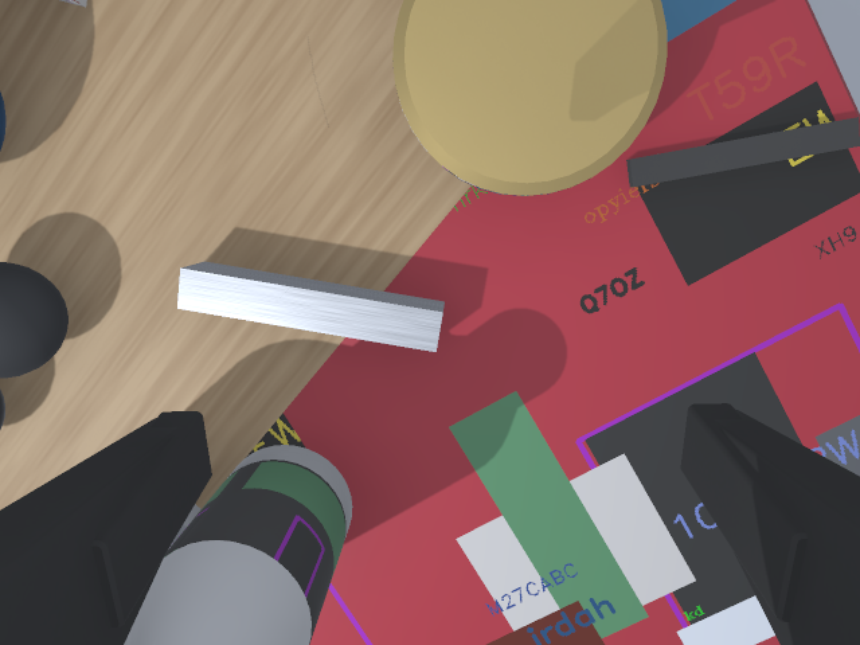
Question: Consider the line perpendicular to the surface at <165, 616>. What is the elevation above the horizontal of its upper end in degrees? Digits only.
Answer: 30

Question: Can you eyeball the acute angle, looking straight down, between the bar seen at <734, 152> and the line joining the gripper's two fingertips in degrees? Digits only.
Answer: 9

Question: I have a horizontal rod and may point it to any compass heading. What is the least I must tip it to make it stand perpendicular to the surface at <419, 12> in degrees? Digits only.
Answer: 89

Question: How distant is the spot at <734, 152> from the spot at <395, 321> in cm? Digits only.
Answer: 13.4

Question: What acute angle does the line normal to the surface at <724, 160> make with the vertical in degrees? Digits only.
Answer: 0

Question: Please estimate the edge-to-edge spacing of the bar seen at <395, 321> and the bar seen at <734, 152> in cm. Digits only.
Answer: 8.0

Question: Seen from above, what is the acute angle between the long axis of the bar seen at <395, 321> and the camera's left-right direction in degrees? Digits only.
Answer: 9

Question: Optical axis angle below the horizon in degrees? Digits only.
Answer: 78

